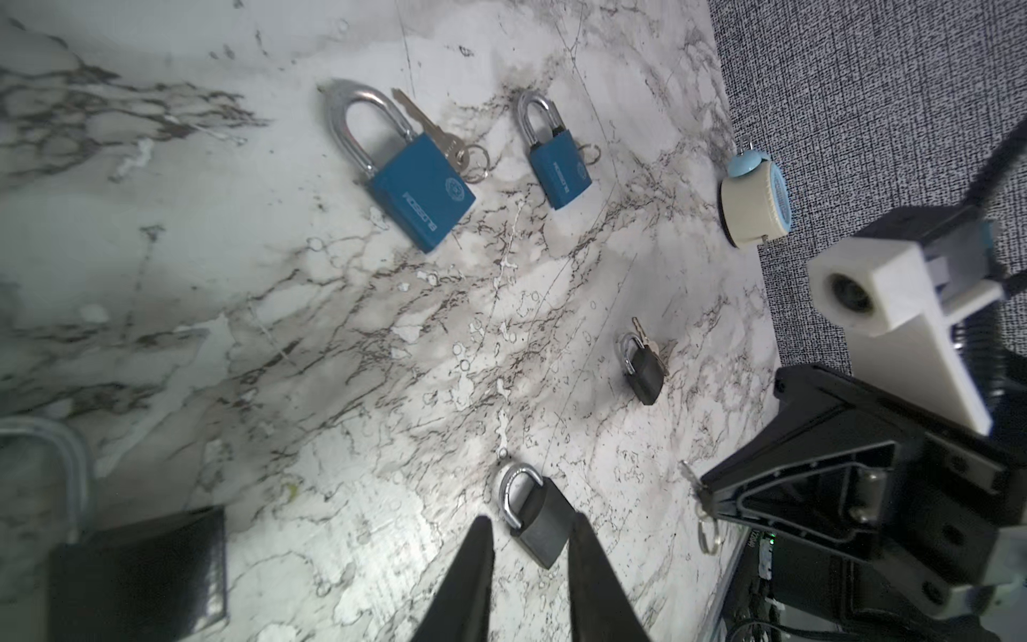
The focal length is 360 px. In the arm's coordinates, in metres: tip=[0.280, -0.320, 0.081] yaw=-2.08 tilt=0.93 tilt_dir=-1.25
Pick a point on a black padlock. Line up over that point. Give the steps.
Black padlock: at (543, 525)
Where the gripper would land: (526, 537)
Offset right in the picture ≈ 0.067 m
Offset up in the picture ≈ -0.026 m, after correcting for the viewing angle (in raw pixels, the point is above the landing spot)
Picture right, in the arm's axes = (cos(yaw), sin(yaw)) = (cos(-2.08), sin(-2.08)) = (-0.487, -0.873)
Picture up, in the arm's axes = (-sin(yaw), cos(yaw)) = (0.873, -0.487)
Move = offset right * picture right + offset up * picture up = 0.067 * (-0.487, -0.873) + (-0.026) * (0.873, -0.487) = (-0.055, -0.046) m
Goal = tip + move = (0.280, -0.320) + (-0.055, -0.046) = (0.225, -0.366) m
Distance to move = sqrt((-0.055)^2 + (-0.046)^2) = 0.072 m
Lined up to begin with (within 0.02 m)? 0.072 >= 0.02, so no
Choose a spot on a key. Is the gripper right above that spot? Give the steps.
Key: at (451, 145)
Where the gripper would land: (526, 537)
Offset right in the picture ≈ 0.013 m, after correcting for the viewing angle (in raw pixels, the point is left of the landing spot)
Offset up in the picture ≈ 0.148 m
Picture right, in the arm's axes = (cos(yaw), sin(yaw)) = (cos(-2.08), sin(-2.08)) = (-0.487, -0.873)
Picture up, in the arm's axes = (-sin(yaw), cos(yaw)) = (0.873, -0.487)
Move = offset right * picture right + offset up * picture up = 0.013 * (-0.487, -0.873) + 0.148 * (0.873, -0.487) = (0.123, -0.083) m
Goal = tip + move = (0.280, -0.320) + (0.123, -0.083) = (0.403, -0.403) m
Distance to move = sqrt(0.123^2 + (-0.083)^2) = 0.148 m
Lined up (within 0.02 m)? 0.148 >= 0.02, so no
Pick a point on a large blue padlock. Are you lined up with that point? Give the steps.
Large blue padlock: at (422, 192)
Where the gripper would land: (526, 537)
Offset right in the picture ≈ -0.006 m
Offset up in the picture ≈ 0.112 m
Picture right, in the arm's axes = (cos(yaw), sin(yaw)) = (cos(-2.08), sin(-2.08)) = (-0.487, -0.873)
Picture up, in the arm's axes = (-sin(yaw), cos(yaw)) = (0.873, -0.487)
Move = offset right * picture right + offset up * picture up = -0.006 * (-0.487, -0.873) + 0.112 * (0.873, -0.487) = (0.101, -0.049) m
Goal = tip + move = (0.280, -0.320) + (0.101, -0.049) = (0.381, -0.369) m
Distance to move = sqrt(0.101^2 + (-0.049)^2) = 0.112 m
Lined up (within 0.02 m)? 0.112 >= 0.02, so no
